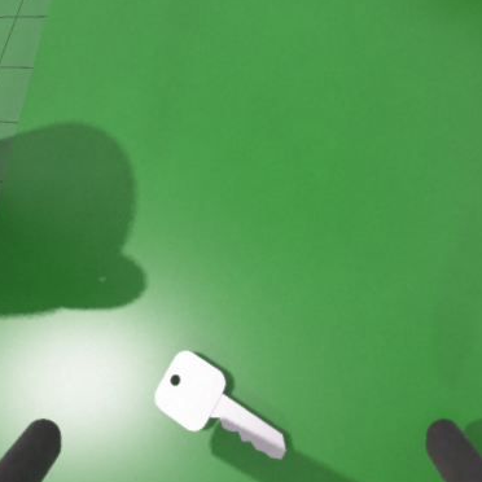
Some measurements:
**Question:** Give me the in-plane correction for aiming the gripper at the surface at [5, 290]. Answer in m. A rough figure will do.
**Answer:** 0.09 left / 0.02 up

**Question:** Depth to the surface at [5, 290], please. Answer in m. A rough figure will do.
**Answer:** 0.21

**Question:** how far from the key are the gripper tips right now
Answer in m. A rough figure will do.
**Answer:** 0.03

